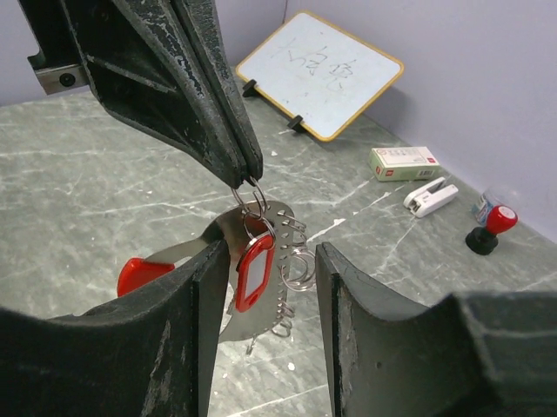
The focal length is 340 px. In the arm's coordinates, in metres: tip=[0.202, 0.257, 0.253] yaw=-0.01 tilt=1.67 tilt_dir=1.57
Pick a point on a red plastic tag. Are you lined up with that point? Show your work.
Red plastic tag: pixel (256, 262)
Where the gripper would land, going straight down: (275, 254)
Gap right in the image ~ -0.008 m
Gap up in the image ~ -0.006 m
Image right, in the arm's axes = (cos(yaw), sin(yaw)) = (cos(-0.01), sin(-0.01)) = (1.000, -0.010)
Image up, in the arm's axes = (-sin(yaw), cos(yaw)) = (0.010, 1.000)
Move = gap right * image right + gap up * image up = -0.008 * (1.000, -0.010) + (-0.006) * (0.010, 1.000) = (-0.008, -0.006) m
Goal = tip + move = (0.202, 0.257) + (-0.008, -0.006) = (0.194, 0.251) m
Distance to move = sqrt((-0.008)**2 + (-0.006)**2) = 0.010 m
Lined up (within 0.02 m)? 0.010 < 0.02, so yes
